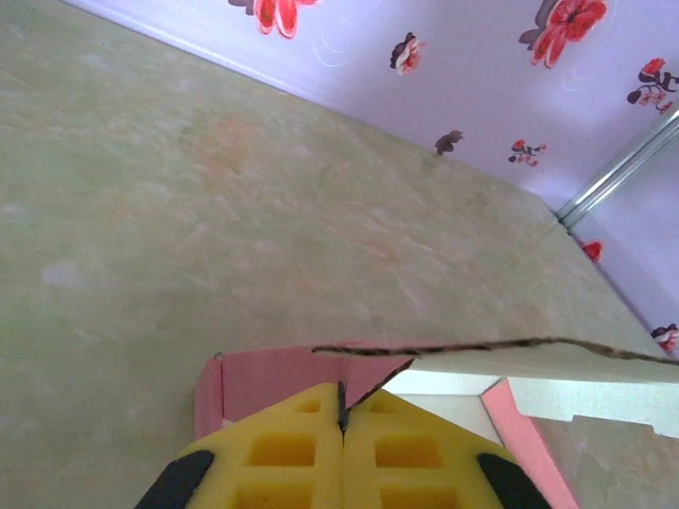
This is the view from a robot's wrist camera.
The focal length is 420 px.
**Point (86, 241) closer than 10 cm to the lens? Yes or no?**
No.

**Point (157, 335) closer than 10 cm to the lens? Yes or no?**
No.

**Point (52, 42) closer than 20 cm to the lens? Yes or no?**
No.

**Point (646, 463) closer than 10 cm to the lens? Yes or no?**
No.

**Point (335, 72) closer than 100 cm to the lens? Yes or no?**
Yes.

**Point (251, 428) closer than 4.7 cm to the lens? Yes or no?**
No.

